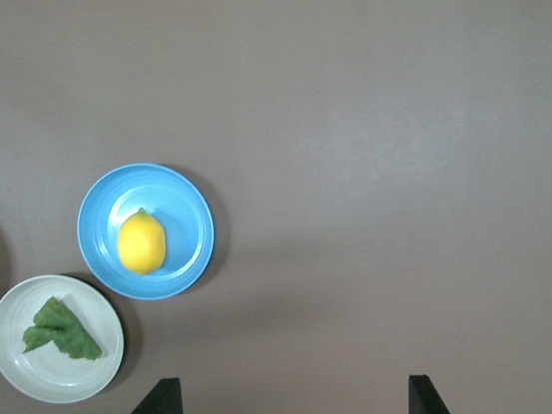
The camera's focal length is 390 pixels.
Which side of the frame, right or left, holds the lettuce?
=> left
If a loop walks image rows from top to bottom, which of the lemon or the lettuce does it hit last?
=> the lettuce
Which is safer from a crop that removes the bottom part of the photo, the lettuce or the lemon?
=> the lemon
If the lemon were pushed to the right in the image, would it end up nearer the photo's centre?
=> yes
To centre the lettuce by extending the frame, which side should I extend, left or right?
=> left
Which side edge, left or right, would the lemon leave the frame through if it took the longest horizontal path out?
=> right
